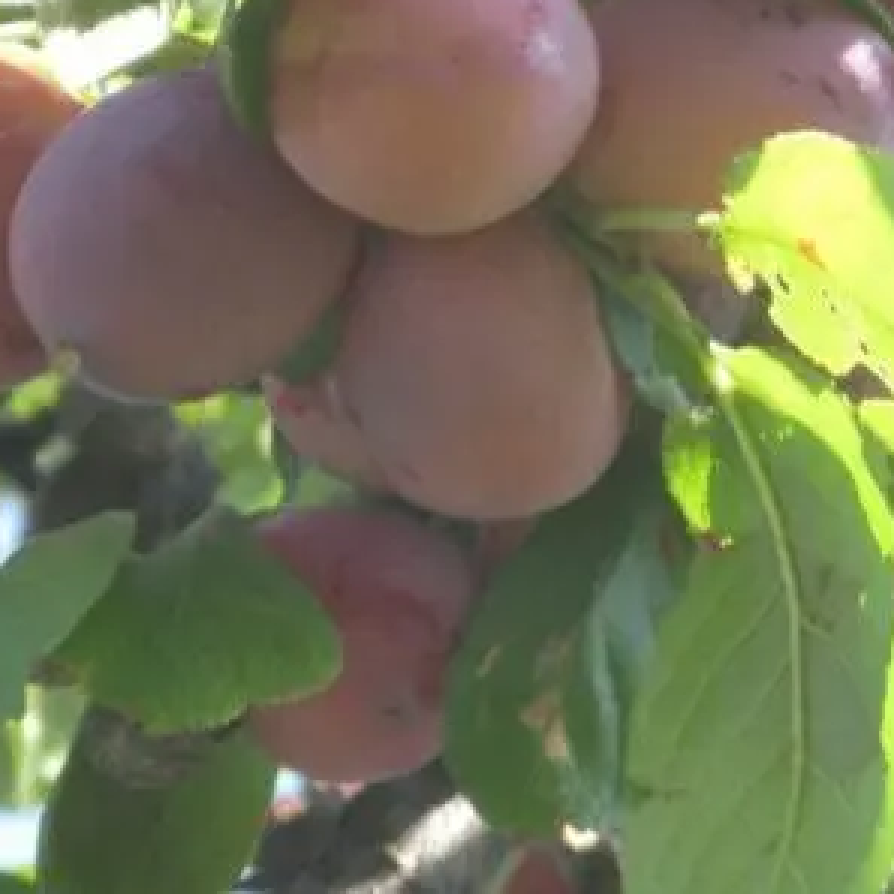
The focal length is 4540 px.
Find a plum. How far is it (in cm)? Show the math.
Position in the image: (173, 245)
Edge pixels: (22, 191), (329, 305)
Size in the image = √((329 − 22)² + (305 − 191)²) = 327 px
Physical size ≈ 4.1 cm
Distance from the camera = focal length × physical size / size in the image = 4540 × 4.1 / 327 = 56.9 cm
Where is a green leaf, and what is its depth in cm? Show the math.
Position in the image: (555, 651)
Edge pixels: (489, 823), (639, 447)
Size in the image = √((639 − 489)² + (823 − 447)²) = 405 px
Physical size ≈ 5.3 cm
Distance from the camera = focal length × physical size / size in the image = 4540 × 5.3 / 405 = 59.4 cm
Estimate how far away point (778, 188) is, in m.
0.534
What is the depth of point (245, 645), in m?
0.596
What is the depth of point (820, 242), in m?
0.531
